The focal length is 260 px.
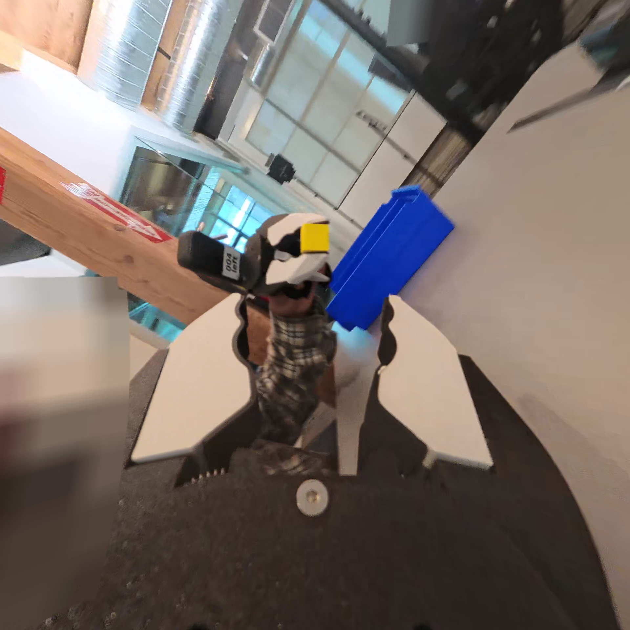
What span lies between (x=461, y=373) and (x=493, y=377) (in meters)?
0.210

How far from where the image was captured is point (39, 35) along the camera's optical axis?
76.25 inches

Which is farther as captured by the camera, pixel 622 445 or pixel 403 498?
pixel 622 445

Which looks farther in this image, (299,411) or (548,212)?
(299,411)

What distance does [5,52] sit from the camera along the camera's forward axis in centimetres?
168.0

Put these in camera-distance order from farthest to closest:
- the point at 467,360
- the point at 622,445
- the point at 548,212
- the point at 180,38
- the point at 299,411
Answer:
the point at 180,38 → the point at 299,411 → the point at 548,212 → the point at 622,445 → the point at 467,360

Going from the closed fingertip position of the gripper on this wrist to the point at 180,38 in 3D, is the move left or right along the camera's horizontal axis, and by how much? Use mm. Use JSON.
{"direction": "left", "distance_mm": 1251}

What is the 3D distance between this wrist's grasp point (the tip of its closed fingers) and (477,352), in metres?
0.225

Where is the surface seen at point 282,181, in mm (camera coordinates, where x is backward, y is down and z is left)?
(-3354, -1693, 410)

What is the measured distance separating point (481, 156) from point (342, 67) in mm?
5087

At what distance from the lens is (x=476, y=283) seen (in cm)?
34.4

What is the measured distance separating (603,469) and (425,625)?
0.199m

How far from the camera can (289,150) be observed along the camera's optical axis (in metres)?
4.654

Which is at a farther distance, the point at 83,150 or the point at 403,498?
the point at 83,150

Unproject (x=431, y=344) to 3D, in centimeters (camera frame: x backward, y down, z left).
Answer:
(-9.3, 1.0, -4.1)

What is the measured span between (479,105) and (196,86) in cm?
268.1

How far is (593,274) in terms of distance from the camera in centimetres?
22.1

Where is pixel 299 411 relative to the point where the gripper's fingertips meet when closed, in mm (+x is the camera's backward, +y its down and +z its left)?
(-342, 187, 29)

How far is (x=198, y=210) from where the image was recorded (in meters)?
4.293

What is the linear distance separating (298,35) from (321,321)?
220.91 inches

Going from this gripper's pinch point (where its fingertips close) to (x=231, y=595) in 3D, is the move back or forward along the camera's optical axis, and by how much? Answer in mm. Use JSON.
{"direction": "back", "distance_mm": 105}

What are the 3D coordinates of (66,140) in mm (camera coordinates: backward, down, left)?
(-1869, -1231, 1758)

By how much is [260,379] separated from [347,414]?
17.0 cm

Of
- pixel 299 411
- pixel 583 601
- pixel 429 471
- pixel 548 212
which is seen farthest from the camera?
pixel 299 411

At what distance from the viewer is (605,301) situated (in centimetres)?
20.2

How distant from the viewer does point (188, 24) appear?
2404mm

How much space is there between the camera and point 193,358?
85 mm
